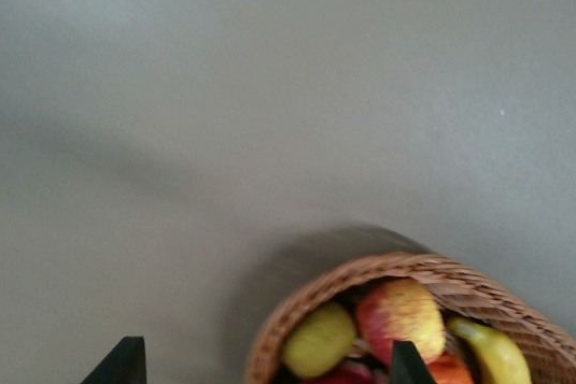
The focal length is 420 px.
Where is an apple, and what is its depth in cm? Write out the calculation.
Pixel: (402, 318)
Edge pixels: (362, 338), (439, 311)
Apparent size = √((439 − 362)² + (338 − 311)²) = 82 px
Real size ≈ 6.2 cm
Distance = focal length × real size ÷ apparent size = 420 × 6.2 ÷ 82 = 31.8 cm
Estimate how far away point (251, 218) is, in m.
0.363
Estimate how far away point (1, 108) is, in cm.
33.0
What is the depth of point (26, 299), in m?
0.372
